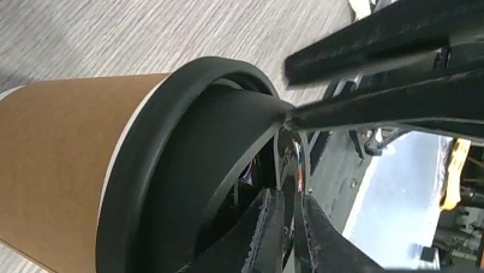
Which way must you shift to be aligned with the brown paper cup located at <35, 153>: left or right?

left

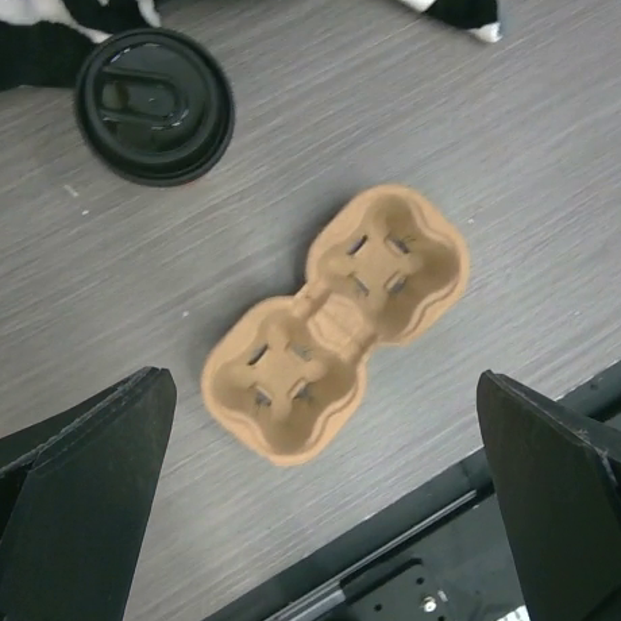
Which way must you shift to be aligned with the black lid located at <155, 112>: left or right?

left

